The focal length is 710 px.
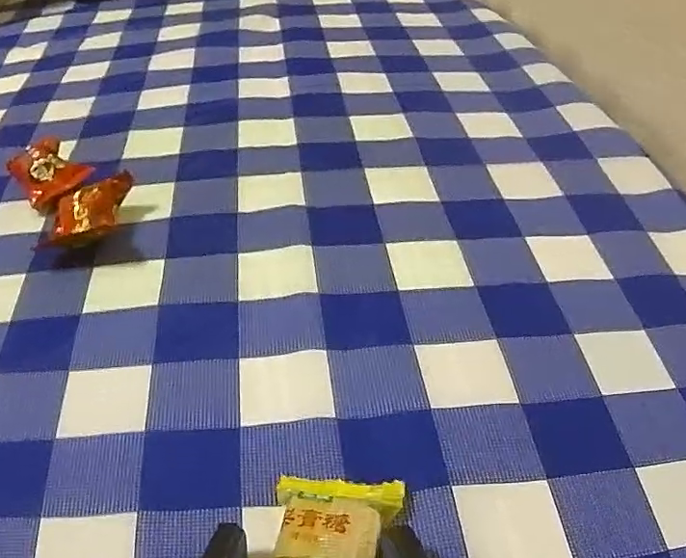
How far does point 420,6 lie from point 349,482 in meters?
0.424

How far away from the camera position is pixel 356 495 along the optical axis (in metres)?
0.171

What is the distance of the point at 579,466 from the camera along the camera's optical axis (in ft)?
0.622

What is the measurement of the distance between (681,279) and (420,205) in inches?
4.28

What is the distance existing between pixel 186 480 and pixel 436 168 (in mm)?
187

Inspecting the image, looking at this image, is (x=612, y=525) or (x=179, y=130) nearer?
(x=612, y=525)

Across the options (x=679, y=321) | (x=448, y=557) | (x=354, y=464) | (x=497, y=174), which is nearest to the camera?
(x=448, y=557)

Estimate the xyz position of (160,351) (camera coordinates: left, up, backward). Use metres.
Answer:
(0.058, -0.022, -0.225)

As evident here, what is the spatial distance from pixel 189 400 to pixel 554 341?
4.66 inches

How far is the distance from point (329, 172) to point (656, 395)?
168 millimetres

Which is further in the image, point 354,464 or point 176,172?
point 176,172

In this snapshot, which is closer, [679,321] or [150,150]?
[679,321]

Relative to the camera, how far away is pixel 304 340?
22.9 centimetres

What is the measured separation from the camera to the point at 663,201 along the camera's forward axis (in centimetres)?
29.9

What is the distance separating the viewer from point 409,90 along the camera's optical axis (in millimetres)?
387

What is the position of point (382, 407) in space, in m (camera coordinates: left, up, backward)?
(-0.012, -0.037, -0.207)

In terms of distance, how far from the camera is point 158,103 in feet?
1.235

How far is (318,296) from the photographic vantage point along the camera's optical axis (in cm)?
24.7

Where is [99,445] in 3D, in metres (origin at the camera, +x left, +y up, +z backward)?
(0.069, -0.047, -0.194)

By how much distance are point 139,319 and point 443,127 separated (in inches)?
7.31

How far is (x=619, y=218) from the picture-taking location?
289 millimetres

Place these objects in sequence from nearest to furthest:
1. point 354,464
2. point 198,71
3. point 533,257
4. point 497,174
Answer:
point 354,464 < point 533,257 < point 497,174 < point 198,71

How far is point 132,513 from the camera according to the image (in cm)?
17.6
